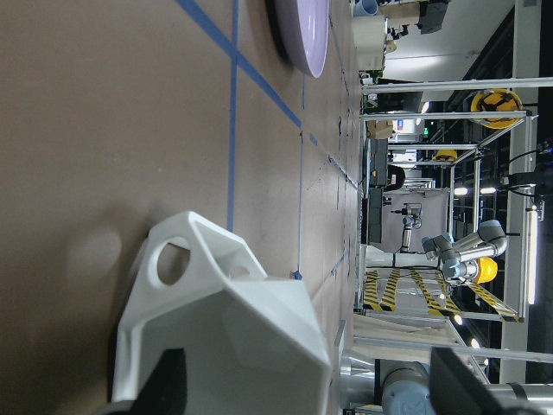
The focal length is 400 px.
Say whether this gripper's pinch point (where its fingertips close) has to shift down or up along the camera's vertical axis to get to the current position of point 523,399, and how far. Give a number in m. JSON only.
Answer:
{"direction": "down", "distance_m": 0.337}

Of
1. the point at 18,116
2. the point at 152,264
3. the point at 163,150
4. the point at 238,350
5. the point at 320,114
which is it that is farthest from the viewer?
the point at 320,114

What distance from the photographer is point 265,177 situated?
0.336 metres

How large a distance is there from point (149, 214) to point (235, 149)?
109mm

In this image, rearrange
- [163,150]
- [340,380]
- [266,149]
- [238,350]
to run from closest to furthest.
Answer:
[238,350] < [163,150] < [266,149] < [340,380]

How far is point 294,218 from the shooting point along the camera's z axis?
0.455 m

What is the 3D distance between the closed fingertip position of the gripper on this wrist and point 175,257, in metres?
0.075

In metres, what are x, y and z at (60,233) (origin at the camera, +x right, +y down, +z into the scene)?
(-0.066, 0.008, 0.119)

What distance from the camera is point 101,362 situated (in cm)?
13.8

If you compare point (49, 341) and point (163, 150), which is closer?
point (49, 341)

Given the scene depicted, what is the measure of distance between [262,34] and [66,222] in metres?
0.245

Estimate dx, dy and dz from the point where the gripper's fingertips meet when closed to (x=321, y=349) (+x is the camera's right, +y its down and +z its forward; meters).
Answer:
(0.003, -0.009, -0.022)

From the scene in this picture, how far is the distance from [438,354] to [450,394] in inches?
0.55

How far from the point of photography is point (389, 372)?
1.012m

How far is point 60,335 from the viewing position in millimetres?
119

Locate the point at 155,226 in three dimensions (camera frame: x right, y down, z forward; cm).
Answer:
(-5.1, 0.8, 16.4)

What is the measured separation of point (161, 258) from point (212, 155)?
75mm

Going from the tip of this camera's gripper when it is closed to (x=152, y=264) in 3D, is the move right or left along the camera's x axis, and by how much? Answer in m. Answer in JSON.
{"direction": "left", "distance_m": 0.061}

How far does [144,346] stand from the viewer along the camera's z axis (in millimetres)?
143

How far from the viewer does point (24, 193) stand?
106mm

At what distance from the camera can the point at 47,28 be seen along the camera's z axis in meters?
0.112

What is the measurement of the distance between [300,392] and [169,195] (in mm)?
101

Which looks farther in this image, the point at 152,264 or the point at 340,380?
the point at 340,380

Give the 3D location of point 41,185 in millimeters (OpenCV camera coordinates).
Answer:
(-67, -6, 112)

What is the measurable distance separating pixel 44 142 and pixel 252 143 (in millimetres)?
194

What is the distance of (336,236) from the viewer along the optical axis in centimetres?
97.0

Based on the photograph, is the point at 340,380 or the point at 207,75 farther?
the point at 340,380
